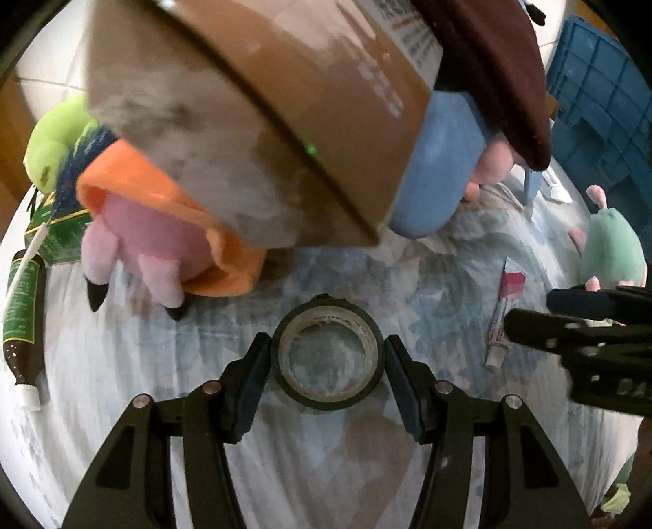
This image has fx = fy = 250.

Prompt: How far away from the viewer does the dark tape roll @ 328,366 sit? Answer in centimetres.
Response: 11.5 centimetres

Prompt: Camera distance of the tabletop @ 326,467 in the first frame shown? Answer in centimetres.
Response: 9.2 centimetres

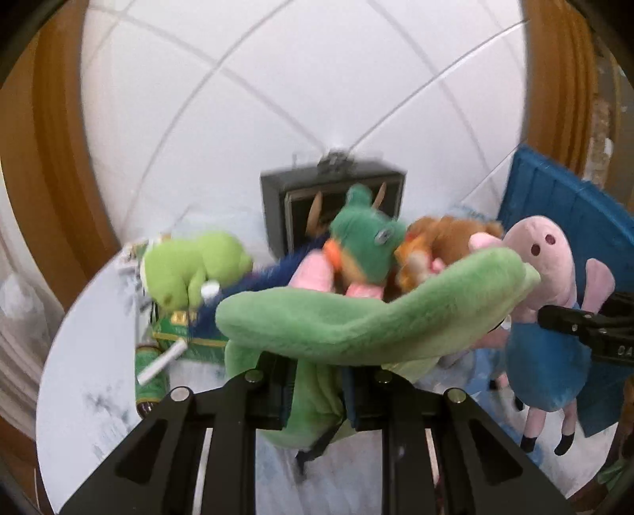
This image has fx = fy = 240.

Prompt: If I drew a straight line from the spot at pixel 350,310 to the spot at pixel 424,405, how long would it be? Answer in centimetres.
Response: 4.3 centimetres

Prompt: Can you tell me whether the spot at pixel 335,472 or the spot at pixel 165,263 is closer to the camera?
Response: the spot at pixel 335,472

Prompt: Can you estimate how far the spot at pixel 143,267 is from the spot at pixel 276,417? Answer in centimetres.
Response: 39.9 centimetres

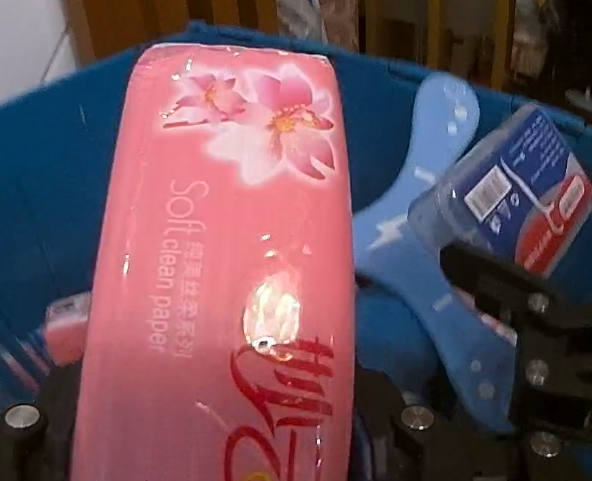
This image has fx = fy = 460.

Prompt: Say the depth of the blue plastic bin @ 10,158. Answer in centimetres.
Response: 42.3 centimetres

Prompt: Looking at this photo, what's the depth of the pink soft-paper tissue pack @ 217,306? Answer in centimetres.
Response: 7.9 centimetres

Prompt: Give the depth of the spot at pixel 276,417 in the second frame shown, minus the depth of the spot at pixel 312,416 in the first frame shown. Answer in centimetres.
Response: -4.0 centimetres

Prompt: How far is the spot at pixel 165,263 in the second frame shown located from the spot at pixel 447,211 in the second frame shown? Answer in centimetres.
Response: 82.6 centimetres

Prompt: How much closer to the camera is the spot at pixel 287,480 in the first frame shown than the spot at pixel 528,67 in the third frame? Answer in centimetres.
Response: 294.0 centimetres

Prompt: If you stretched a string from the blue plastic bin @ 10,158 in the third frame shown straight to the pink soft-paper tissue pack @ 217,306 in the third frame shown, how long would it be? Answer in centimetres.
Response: 46.6 centimetres

